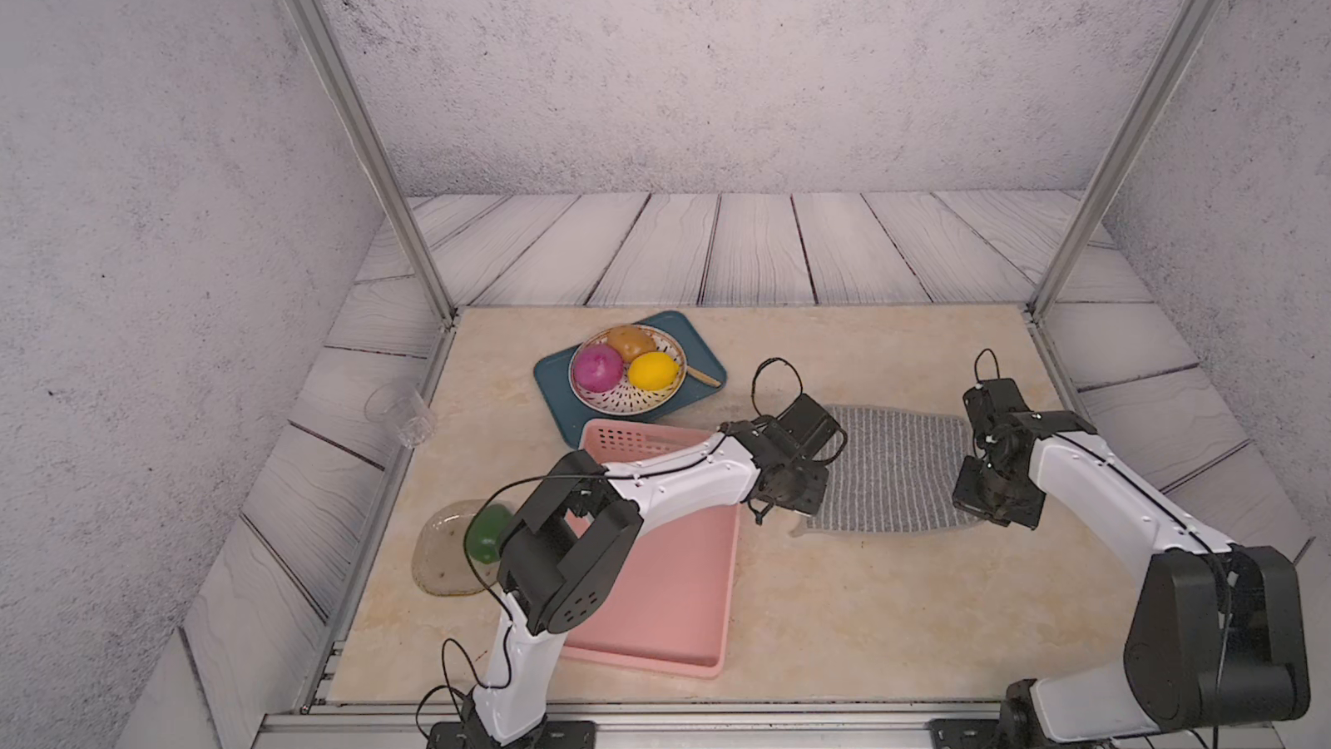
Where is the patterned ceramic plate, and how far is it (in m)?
(624, 399), 1.084 m
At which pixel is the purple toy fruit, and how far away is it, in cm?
(596, 367), 105.7 cm
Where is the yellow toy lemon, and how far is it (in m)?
(650, 370), 1.083 m
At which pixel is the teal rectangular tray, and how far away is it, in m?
(696, 354), 1.154 m
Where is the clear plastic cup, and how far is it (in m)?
(400, 406), 1.048 m
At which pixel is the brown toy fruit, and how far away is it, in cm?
(631, 342), 111.0 cm
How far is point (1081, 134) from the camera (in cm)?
99.8
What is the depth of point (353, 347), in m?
0.97
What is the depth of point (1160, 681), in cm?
44.8
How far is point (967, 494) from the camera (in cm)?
79.9
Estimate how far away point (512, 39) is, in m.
0.89
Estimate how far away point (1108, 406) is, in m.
1.08
